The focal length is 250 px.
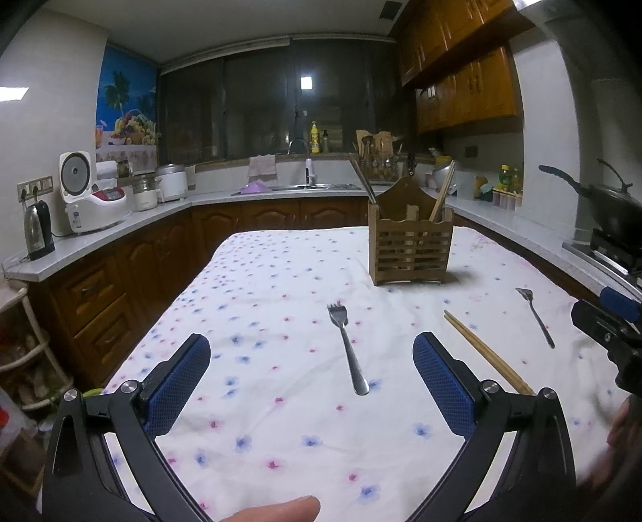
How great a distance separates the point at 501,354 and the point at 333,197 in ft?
4.170

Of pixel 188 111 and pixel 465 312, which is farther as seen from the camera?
pixel 188 111

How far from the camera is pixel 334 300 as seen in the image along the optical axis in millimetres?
376

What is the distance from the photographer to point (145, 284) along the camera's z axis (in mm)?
1005

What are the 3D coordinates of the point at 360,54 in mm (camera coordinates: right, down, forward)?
(456, -1869, 1584)

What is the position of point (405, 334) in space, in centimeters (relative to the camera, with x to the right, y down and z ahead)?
(12.3, 8.9, 29.1)

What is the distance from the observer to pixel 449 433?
152 mm

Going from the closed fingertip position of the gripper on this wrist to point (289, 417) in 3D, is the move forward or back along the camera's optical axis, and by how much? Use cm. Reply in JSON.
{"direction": "forward", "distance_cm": 5.9}

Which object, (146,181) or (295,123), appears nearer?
(146,181)

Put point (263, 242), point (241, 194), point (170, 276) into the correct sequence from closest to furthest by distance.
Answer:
point (263, 242) < point (170, 276) < point (241, 194)

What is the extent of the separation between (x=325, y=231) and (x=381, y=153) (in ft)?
4.099

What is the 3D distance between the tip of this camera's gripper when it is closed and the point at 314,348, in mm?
160

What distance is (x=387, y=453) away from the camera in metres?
0.148

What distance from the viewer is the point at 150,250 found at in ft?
3.454

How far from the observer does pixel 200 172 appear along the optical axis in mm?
1873

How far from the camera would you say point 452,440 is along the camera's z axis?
0.472ft

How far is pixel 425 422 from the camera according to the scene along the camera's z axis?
16.9cm

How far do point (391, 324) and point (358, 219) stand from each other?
3.875 feet

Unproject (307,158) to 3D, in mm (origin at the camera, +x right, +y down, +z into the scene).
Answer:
(-8, -797, 1760)

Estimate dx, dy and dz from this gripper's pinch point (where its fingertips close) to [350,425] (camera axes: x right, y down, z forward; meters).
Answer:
(0.036, 0.103, 0.048)

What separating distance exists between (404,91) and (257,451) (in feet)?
7.939

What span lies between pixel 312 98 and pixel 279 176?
0.768m

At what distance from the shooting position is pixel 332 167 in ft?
5.954

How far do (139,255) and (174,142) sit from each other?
60.64 inches

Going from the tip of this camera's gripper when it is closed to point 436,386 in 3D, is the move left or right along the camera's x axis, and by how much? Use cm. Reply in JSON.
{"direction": "right", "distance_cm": 5.1}

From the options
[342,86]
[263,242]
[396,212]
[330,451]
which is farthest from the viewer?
[342,86]

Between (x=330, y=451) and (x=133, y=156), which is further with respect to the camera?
(x=133, y=156)
